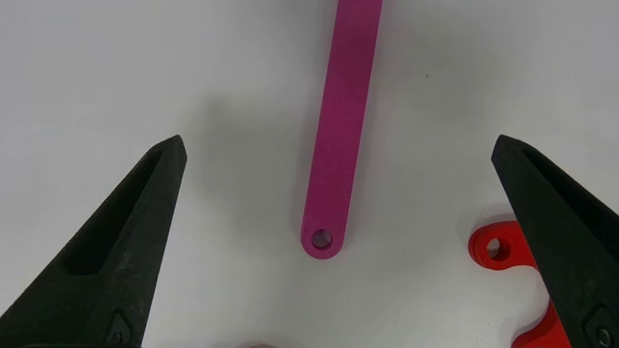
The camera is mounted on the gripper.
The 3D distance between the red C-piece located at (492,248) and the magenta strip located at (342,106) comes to 9.0 centimeters.
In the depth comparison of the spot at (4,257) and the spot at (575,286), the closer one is the spot at (575,286).
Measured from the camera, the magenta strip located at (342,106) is 16.3 centimeters away.
